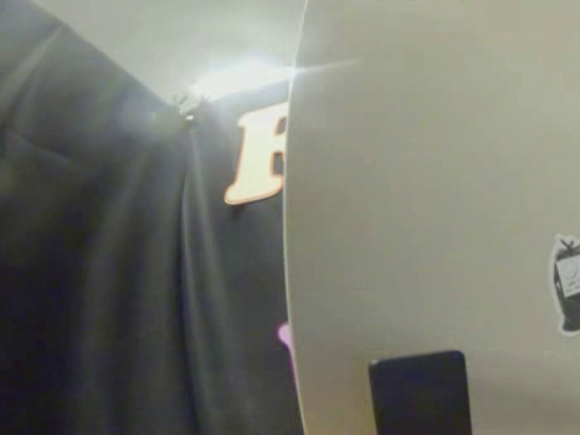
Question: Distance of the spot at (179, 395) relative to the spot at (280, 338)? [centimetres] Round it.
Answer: It comes to 33 cm.

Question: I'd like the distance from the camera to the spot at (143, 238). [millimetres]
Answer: Its depth is about 1028 mm.

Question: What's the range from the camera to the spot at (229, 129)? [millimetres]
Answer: It's about 1198 mm away.

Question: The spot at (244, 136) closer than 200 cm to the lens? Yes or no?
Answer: yes

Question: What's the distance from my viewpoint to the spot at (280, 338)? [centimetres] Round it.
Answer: 87 cm.

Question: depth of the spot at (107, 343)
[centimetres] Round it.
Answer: The camera is 84 cm from the spot at (107, 343).

